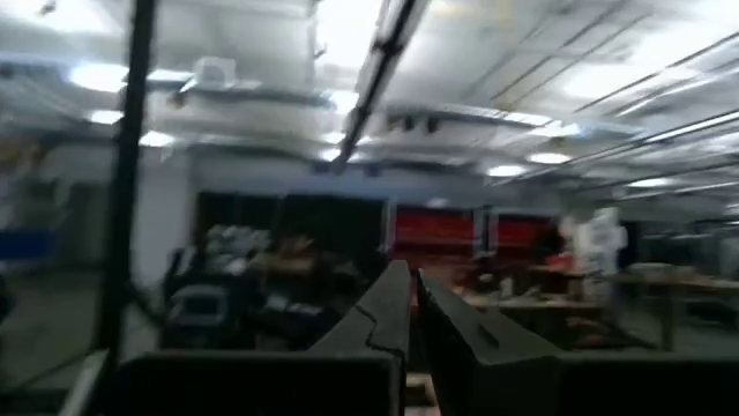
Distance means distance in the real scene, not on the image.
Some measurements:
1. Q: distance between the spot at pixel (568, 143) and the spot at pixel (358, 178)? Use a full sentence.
Between the spot at pixel (568, 143) and the spot at pixel (358, 178), the distance is 2.74 meters.
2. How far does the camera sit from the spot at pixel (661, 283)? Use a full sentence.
Along the camera's viewing axis, the spot at pixel (661, 283) is 3.18 meters out.
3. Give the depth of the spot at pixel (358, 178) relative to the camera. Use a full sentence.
From the look of it, the spot at pixel (358, 178) is 4.91 meters from the camera.
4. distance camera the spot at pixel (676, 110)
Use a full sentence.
The range from the camera to the spot at pixel (676, 110) is 4.00 meters.
